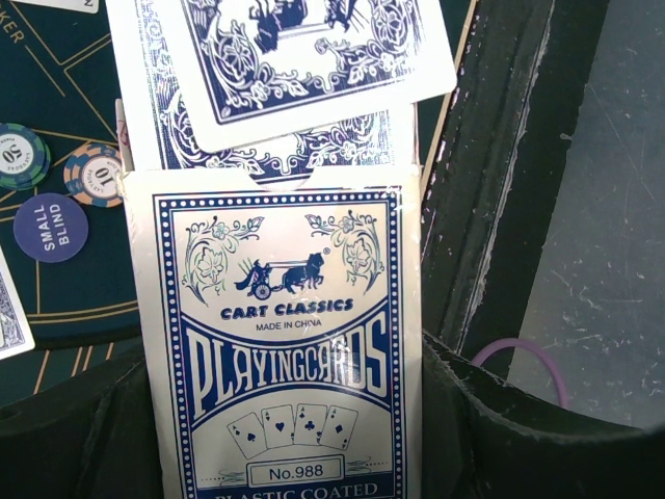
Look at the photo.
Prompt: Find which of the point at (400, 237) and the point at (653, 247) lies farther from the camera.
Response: the point at (653, 247)

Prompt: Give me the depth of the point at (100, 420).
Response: 7.5 cm

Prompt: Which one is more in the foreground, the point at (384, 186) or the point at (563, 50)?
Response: the point at (384, 186)

